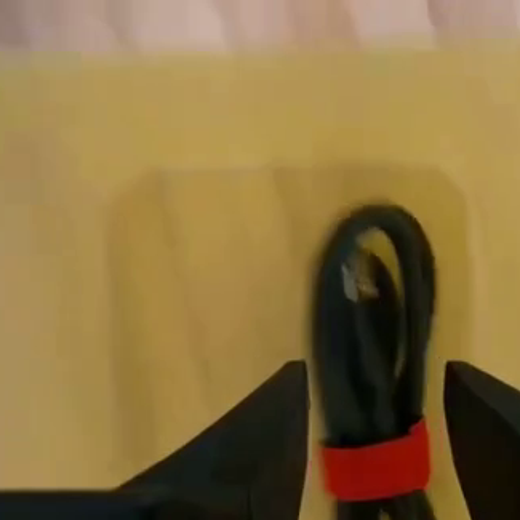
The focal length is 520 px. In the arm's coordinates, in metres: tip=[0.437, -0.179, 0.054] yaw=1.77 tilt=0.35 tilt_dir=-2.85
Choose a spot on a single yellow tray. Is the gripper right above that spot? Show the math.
Single yellow tray: at (16, 288)
Where the gripper would land: (374, 356)
Offset right in the image ≈ -0.112 m
Offset up in the image ≈ 0.018 m
Image right, in the arm's axes = (cos(yaw), sin(yaw)) = (cos(1.77), sin(1.77)) = (-0.198, 0.980)
Image up, in the arm's axes = (-sin(yaw), cos(yaw)) = (-0.980, -0.198)
Move = offset right × image right + offset up × image up = -0.112 × (-0.198, 0.980) + 0.018 × (-0.980, -0.198) = (0.005, -0.113) m
Goal = tip + move = (0.437, -0.179) + (0.005, -0.113) = (0.442, -0.292) m
Distance to move = √(0.005² + (-0.113)²) = 0.113 m
Lined up (within 0.02 m)? 0.113 ≥ 0.02, so no
